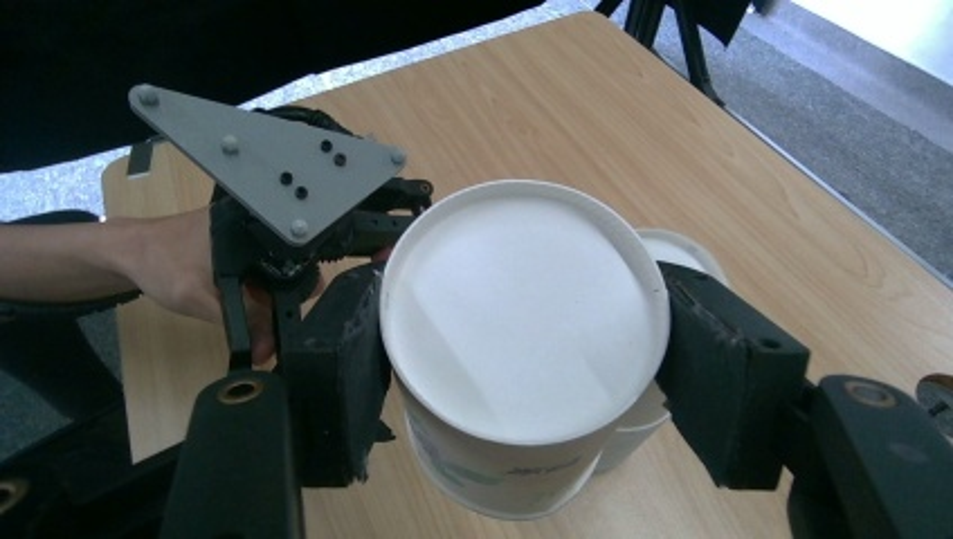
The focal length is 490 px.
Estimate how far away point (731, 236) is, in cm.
41.8
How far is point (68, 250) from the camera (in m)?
0.257
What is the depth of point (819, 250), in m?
0.408
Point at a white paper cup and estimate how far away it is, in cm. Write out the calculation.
Position in the image: (524, 297)
Endpoints: (389, 260), (622, 412)
Size in the image = sqrt((622 - 389)^2 + (412 - 260)^2) = 278 px
Real size ≈ 4.8 cm
Distance = focal length * real size / size in the image = 490 * 4.8 / 278 = 8.5 cm
